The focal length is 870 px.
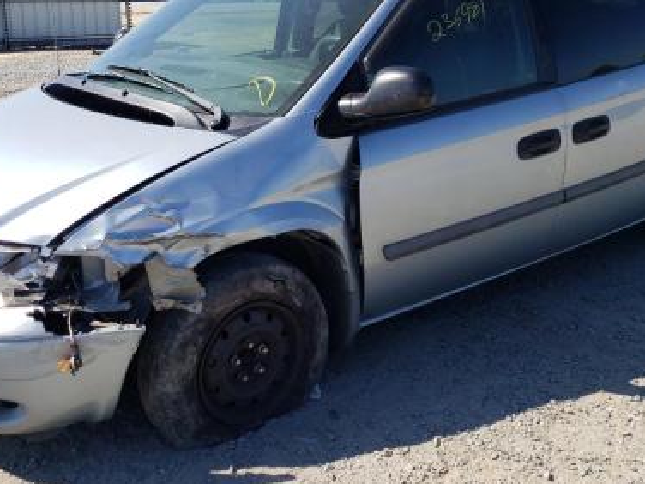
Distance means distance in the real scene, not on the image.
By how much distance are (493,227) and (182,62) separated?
5.12 ft

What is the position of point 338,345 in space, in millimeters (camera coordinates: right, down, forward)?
(67, 428, 3647)

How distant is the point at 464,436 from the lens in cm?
336

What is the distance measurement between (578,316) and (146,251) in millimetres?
2440

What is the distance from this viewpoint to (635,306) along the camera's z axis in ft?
14.9

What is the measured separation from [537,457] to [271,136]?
1516mm

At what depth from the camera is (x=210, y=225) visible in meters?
3.01

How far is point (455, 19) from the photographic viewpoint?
12.3 feet

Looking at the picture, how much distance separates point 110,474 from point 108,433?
0.88ft

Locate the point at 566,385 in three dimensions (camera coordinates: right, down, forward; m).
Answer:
(1.03, 0.60, 3.74)

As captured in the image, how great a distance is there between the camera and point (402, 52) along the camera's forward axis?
3536mm

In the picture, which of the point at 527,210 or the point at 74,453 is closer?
the point at 74,453

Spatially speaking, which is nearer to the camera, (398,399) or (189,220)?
(189,220)

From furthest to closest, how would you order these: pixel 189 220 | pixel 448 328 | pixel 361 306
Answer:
1. pixel 448 328
2. pixel 361 306
3. pixel 189 220

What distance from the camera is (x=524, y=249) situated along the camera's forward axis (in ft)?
13.5

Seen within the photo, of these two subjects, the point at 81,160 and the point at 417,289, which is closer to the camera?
the point at 81,160

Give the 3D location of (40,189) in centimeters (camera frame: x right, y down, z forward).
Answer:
(-97, -18, 296)

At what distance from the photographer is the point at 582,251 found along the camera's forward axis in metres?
5.33

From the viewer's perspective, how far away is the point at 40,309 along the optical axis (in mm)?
2796

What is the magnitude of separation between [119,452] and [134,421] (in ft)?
0.69

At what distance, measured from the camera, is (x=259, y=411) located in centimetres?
337

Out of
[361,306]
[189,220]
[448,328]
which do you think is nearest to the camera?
[189,220]

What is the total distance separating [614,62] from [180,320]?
2.58 metres
